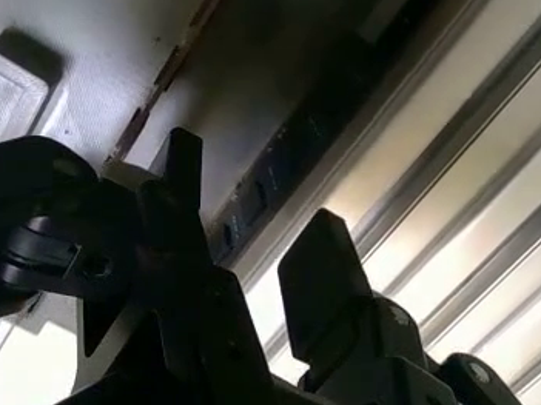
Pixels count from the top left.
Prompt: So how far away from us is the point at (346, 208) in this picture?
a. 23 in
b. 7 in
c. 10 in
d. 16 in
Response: b.

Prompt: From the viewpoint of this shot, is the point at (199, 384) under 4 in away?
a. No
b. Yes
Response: b.

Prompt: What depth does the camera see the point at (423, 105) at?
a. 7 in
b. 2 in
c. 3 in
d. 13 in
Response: a.

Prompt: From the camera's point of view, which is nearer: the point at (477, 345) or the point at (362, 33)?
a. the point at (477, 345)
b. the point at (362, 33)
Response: b.

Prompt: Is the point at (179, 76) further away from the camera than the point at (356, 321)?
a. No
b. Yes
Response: b.

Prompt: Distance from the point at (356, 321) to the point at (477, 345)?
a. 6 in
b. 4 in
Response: b.

